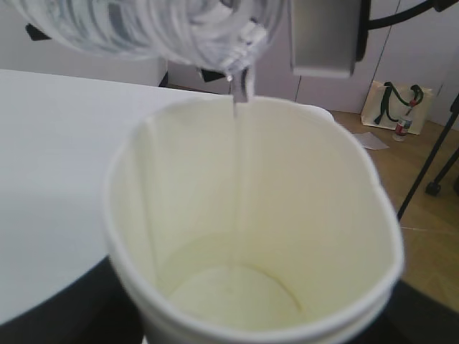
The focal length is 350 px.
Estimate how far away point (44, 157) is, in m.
0.339
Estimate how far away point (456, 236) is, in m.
1.311
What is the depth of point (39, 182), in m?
0.309
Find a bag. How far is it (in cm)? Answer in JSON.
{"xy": [388, 102], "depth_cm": 196.4}
